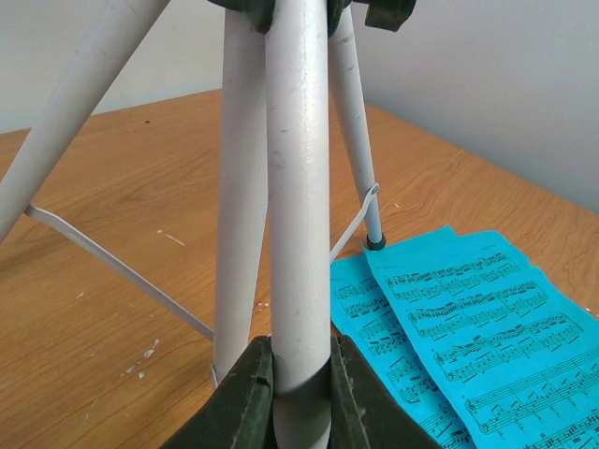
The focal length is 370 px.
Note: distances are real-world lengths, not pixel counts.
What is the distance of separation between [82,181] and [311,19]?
39.6 cm

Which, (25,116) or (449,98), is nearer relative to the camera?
(25,116)

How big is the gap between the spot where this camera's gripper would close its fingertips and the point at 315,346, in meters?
0.02

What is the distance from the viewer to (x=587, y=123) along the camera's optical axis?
526 millimetres

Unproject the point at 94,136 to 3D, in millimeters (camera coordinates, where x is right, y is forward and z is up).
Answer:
(-258, 463, 114)

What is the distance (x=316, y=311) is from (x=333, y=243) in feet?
1.01

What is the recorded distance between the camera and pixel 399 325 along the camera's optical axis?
31.7cm

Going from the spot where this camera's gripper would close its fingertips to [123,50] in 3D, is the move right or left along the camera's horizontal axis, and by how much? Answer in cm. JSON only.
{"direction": "left", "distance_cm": 6.1}

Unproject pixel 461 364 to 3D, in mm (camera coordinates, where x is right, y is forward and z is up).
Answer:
(134, 294, -112)

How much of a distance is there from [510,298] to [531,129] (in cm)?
35.1

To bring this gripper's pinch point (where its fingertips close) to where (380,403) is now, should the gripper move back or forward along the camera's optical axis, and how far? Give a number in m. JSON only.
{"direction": "back", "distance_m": 0.036}

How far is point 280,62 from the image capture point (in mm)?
74

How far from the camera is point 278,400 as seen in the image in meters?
0.06

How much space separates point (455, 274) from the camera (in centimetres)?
37.3

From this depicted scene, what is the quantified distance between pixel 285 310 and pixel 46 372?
0.25 metres

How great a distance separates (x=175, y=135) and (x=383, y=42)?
0.44m

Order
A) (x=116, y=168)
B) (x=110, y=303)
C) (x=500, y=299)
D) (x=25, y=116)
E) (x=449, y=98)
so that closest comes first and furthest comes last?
(x=110, y=303) < (x=500, y=299) < (x=116, y=168) < (x=25, y=116) < (x=449, y=98)

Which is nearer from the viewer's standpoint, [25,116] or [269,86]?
[269,86]

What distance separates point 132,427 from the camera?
0.23 m

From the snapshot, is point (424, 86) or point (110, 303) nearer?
point (110, 303)

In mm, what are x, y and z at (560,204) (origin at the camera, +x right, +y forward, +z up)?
(381, 523, 31)

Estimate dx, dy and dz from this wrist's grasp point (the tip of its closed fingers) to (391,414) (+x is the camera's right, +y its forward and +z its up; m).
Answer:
(0.013, -0.039, 0.006)

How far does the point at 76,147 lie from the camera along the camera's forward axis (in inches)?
17.31

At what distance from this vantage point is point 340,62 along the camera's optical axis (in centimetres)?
21.0

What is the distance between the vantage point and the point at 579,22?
49.3 cm

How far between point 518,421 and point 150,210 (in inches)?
14.48

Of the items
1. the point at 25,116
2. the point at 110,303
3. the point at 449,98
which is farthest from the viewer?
the point at 449,98
